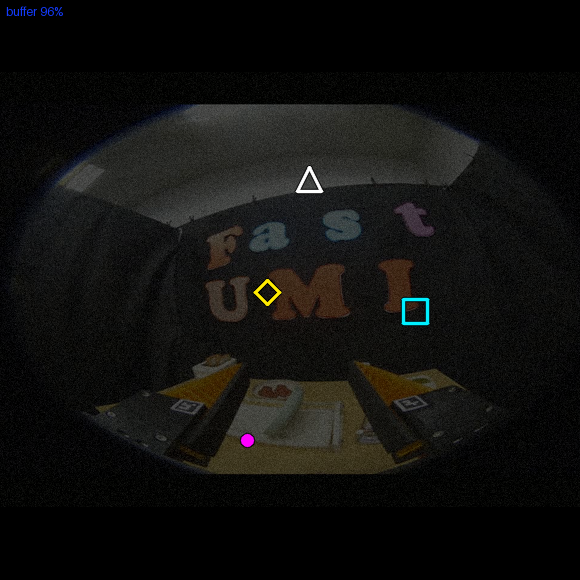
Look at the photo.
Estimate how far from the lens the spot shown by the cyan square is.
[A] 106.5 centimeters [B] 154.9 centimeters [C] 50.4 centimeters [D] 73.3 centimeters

D

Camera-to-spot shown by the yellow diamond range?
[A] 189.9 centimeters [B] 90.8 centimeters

B

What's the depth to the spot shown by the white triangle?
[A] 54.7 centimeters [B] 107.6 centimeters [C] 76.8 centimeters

B

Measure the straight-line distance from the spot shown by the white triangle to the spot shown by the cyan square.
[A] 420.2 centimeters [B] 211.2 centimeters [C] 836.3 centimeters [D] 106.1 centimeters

D

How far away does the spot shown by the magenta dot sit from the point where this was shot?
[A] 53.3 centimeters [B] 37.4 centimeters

B

